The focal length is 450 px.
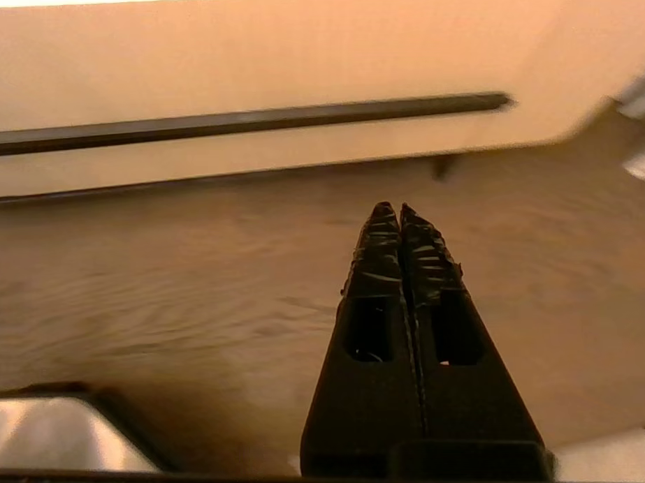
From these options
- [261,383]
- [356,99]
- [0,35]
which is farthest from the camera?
[261,383]

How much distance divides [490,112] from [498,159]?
25.1 centimetres

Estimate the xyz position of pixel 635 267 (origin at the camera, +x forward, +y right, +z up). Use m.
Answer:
(0.699, 0.518, -0.043)

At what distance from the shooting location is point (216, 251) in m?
0.71

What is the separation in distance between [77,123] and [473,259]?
1.826 ft

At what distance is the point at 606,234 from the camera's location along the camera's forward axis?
71.9cm

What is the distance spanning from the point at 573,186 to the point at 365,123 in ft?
1.48

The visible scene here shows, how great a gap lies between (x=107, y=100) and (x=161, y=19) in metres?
0.12

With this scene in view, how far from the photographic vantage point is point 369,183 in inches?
29.23

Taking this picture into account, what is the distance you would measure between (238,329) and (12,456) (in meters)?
0.32

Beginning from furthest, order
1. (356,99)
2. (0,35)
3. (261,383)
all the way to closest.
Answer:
(261,383), (356,99), (0,35)

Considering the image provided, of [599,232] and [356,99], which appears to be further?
[599,232]

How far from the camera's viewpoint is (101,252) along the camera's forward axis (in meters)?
0.71

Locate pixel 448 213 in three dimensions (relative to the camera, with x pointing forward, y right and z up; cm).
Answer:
(72.2, 20.5, 4.8)

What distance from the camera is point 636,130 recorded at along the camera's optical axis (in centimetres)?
79.6

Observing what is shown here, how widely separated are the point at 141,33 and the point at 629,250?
76.3cm

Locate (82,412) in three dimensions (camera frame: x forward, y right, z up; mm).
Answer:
(409, -213, -152)

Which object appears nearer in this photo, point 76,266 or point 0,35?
point 0,35

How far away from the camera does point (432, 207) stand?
72.5 centimetres

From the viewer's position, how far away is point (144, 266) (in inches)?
27.71

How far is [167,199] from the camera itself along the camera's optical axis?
2.421 ft

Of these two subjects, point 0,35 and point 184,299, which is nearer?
point 0,35

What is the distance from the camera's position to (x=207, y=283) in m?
0.70
